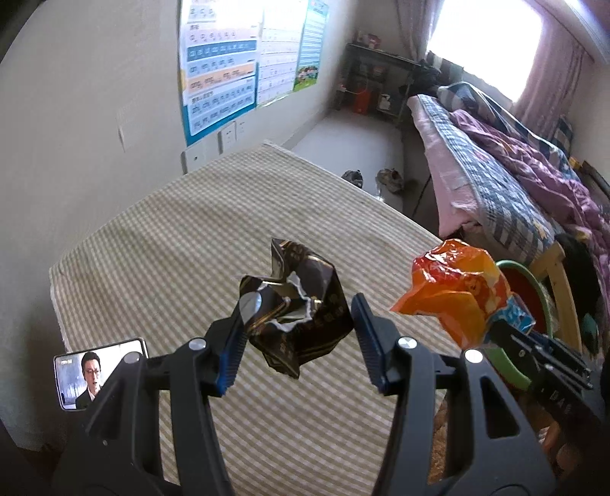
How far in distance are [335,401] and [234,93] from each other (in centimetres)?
85.2

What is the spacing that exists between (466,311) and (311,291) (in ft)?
0.43

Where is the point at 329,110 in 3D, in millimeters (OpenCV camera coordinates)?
(233, -1192, 1932)

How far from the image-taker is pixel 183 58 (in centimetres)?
38.7

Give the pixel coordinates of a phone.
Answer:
(98, 370)

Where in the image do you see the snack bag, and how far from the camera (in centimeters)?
(457, 286), 15.3 centimeters

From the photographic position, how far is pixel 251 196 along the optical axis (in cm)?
38.1

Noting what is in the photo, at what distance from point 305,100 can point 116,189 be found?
1.27m

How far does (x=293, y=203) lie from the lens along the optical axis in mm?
382

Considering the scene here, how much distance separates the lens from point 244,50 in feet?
1.89

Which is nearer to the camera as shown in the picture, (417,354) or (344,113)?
(417,354)

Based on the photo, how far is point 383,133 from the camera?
184.5 centimetres

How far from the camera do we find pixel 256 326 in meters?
0.09

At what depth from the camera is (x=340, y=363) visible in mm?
228

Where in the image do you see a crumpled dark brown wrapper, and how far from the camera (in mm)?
[297,305], 99 mm

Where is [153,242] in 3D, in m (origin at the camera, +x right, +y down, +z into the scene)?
(-0.218, 0.004, 0.289)

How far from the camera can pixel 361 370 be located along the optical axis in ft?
0.73

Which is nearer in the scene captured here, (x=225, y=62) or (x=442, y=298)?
(x=442, y=298)

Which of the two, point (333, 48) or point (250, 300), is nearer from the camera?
point (250, 300)

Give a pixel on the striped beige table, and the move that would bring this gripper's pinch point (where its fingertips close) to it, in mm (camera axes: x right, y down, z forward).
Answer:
[182,243], offset (-170, -29, 168)

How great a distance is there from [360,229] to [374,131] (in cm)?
183.3
